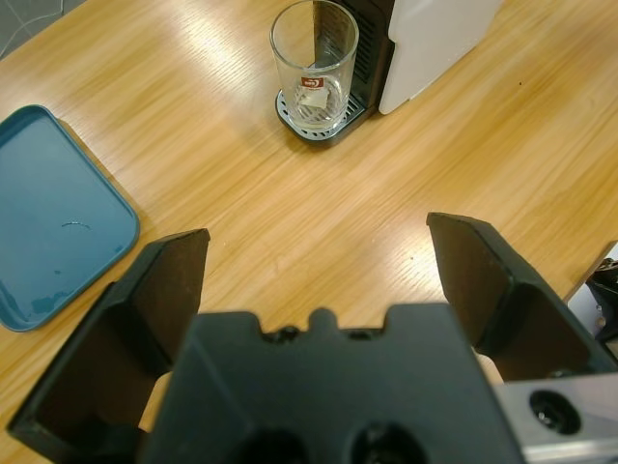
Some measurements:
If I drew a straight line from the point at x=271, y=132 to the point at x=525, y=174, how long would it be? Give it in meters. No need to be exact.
0.29 meters
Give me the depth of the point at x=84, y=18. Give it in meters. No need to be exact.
Depth: 0.37 meters.
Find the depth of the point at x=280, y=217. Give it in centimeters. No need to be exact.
Somewhere near 31 centimeters.
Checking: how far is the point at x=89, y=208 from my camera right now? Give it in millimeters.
That's 311 millimeters.
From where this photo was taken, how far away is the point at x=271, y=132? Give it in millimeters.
It's 333 millimeters away.
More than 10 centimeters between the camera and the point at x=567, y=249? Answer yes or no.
yes
